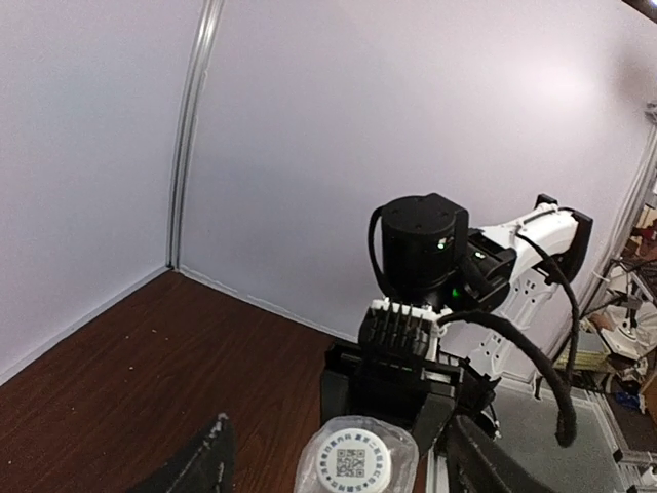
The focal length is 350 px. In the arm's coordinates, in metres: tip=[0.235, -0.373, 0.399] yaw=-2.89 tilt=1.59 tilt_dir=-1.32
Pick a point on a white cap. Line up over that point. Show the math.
White cap: pixel (352, 462)
Spot straight below the gripper: (321, 479)
Gap right in the picture: about 0.010 m
Gap up in the picture: about 0.006 m
Picture right, in the arm's axes = (cos(yaw), sin(yaw)) = (cos(-2.89), sin(-2.89)) = (-0.969, -0.249)
Picture up, in the arm's axes = (-sin(yaw), cos(yaw)) = (0.249, -0.969)
Move = gap right * picture right + gap up * picture up = 0.010 * (-0.969, -0.249) + 0.006 * (0.249, -0.969) = (-0.008, -0.008) m
New position = tip + move = (0.235, -0.373) + (-0.008, -0.008) = (0.227, -0.381) m
Distance to move = sqrt((-0.008)^2 + (-0.008)^2) = 0.011 m
Lined up before moving (within 0.02 m)? 0.011 < 0.02, so yes
